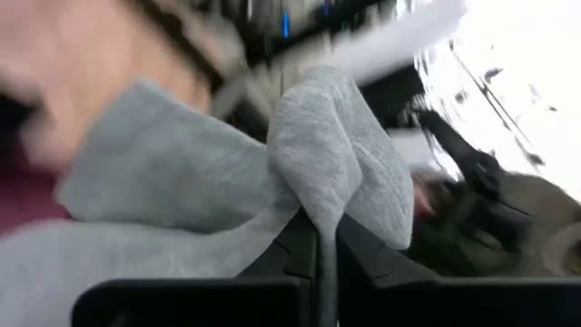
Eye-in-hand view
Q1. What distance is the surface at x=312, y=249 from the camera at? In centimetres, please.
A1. 7.3 cm

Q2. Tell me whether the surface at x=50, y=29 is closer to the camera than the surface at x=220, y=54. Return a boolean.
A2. true

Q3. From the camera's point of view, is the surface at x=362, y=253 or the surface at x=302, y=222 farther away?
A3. the surface at x=302, y=222

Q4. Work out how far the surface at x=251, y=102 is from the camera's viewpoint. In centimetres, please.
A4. 120.5 cm

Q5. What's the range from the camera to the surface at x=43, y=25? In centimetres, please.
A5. 47.1 cm

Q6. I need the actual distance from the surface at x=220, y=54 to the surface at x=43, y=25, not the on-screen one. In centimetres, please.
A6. 64.7 cm

